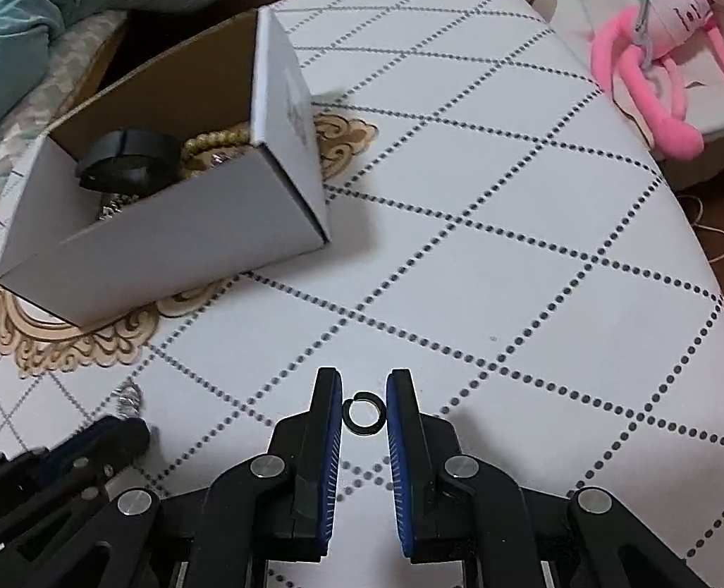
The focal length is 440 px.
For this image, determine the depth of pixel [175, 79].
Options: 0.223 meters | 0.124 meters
0.223 meters
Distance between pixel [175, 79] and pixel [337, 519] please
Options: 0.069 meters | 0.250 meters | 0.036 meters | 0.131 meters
0.250 meters
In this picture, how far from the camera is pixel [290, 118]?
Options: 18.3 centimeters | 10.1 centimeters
18.3 centimeters
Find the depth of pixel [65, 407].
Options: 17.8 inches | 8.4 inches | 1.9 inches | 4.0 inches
8.4 inches
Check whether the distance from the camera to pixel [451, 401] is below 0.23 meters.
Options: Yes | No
Yes
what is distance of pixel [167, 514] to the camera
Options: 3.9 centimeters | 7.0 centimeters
7.0 centimeters
